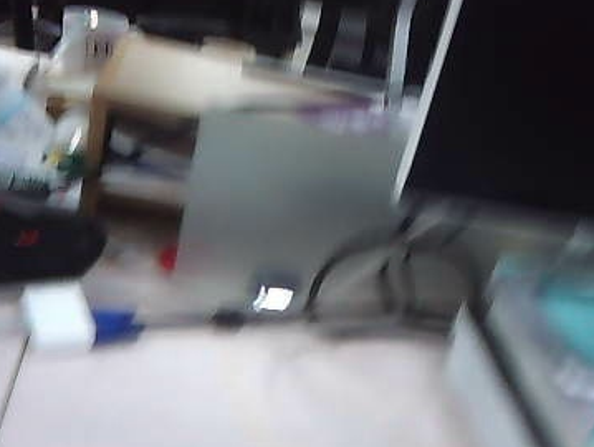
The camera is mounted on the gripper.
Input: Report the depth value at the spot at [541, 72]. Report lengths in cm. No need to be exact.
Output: 41 centimeters
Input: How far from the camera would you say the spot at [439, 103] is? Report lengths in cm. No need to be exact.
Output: 41 centimeters
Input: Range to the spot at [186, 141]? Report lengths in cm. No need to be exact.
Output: 64 centimeters
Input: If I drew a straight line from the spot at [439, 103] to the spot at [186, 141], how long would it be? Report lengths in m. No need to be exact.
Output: 0.29 meters
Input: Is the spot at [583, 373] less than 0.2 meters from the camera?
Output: no
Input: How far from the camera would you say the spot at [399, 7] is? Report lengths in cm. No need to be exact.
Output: 70 centimeters
